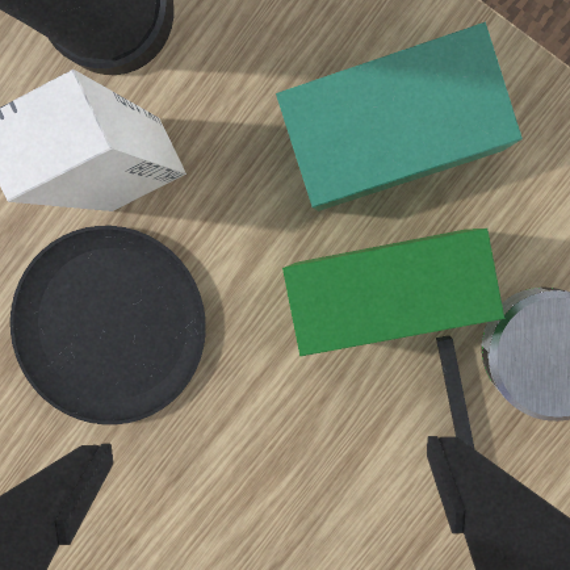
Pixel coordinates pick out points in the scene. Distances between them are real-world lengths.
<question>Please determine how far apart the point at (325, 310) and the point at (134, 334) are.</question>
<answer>About 16.3 centimeters.</answer>
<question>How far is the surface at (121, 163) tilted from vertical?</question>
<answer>About 0°.</answer>
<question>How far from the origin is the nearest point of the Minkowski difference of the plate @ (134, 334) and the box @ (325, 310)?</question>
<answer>About 6.9 centimeters.</answer>
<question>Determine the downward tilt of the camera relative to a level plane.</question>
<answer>About 81°.</answer>
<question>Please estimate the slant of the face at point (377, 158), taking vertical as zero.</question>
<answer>About 90°.</answer>
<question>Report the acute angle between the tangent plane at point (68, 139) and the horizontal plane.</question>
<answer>About 0°.</answer>
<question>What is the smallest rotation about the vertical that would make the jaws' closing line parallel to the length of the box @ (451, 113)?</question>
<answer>About 17°.</answer>
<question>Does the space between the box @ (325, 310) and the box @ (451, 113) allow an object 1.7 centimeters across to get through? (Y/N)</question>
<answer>Y.</answer>
